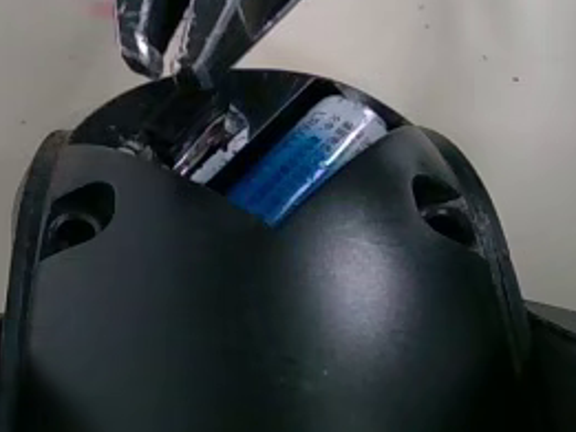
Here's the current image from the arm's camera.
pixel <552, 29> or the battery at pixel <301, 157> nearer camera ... the battery at pixel <301, 157>
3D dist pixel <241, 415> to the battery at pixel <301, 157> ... 3.2 cm
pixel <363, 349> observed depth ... 8.8 cm
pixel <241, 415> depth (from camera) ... 8.2 cm
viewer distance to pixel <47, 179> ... 9.7 cm
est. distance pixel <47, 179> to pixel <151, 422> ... 3.2 cm
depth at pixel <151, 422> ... 8.1 cm
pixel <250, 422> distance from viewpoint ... 8.2 cm
